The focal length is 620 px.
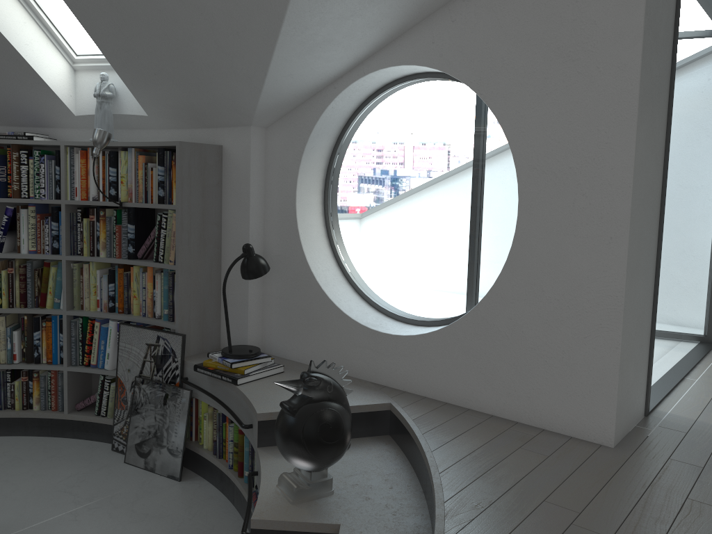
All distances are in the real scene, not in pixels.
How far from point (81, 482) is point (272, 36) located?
111 inches

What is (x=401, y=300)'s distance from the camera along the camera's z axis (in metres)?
22.8

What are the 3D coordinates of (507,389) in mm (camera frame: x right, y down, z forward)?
(742, 690, 3012)

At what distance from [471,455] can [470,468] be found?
13 cm

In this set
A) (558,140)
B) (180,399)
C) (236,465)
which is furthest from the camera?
(180,399)

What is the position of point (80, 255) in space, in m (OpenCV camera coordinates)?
(-1.90, 0.05, 4.25)

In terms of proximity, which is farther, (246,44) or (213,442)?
(213,442)

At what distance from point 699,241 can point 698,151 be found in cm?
350

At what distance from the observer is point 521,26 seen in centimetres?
287

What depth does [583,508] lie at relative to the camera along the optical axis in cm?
218

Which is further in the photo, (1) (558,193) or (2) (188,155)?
(2) (188,155)

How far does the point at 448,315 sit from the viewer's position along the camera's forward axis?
72.4ft

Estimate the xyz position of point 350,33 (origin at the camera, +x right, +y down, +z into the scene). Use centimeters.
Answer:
(-3, -109, 312)

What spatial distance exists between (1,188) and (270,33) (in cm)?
242

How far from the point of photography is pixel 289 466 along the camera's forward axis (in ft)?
9.26

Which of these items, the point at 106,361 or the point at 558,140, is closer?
the point at 558,140

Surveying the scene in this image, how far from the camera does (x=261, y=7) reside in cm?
280

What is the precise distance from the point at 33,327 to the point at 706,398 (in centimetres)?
428

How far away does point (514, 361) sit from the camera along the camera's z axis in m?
2.98

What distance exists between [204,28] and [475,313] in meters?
1.98

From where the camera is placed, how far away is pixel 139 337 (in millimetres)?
4013

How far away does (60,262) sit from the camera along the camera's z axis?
4272 millimetres

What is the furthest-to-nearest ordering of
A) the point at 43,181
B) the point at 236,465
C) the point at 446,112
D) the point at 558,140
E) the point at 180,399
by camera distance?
the point at 446,112, the point at 43,181, the point at 180,399, the point at 236,465, the point at 558,140
